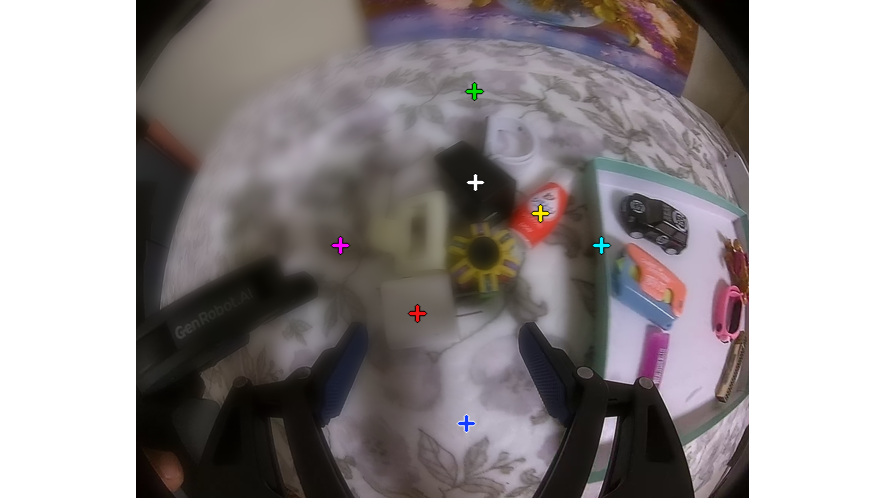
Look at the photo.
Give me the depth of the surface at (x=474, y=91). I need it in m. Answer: 0.203 metres
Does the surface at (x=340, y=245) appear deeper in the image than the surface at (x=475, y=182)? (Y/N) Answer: Y
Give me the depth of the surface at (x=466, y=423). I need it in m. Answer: 0.131 metres
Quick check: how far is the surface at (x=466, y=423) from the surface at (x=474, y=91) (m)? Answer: 0.302 metres
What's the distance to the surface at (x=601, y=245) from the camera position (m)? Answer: 0.122 metres
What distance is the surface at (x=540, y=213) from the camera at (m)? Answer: 0.140 metres
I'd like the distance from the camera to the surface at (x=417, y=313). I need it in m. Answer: 0.129 metres
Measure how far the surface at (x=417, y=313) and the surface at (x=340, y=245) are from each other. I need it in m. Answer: 0.095 metres
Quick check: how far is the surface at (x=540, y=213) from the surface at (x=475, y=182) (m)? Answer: 0.047 metres
